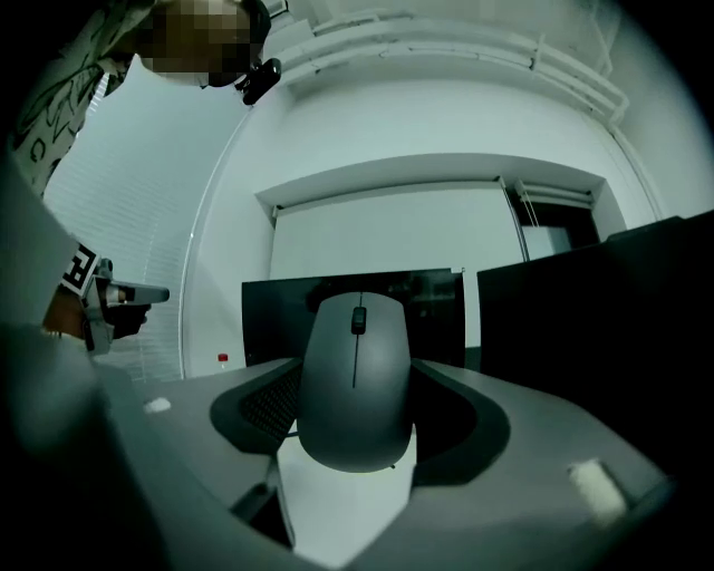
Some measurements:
> point (460, 244) vs point (317, 239), which is further away
Point (317, 239).
> How far does the camera sit from point (287, 307)?
42.4 cm.
> quick q: point (243, 207) under 200 cm from the cam?
Yes.
> Camera-to-point (488, 152) range?
52.4 cm.
> How far from the camera would you say point (440, 228) is?
67.8 cm.
> Could you work out the distance between point (488, 152) and point (440, 228)?
43.3 cm.
> What's the camera's distance to point (330, 263)?
77.7 cm.
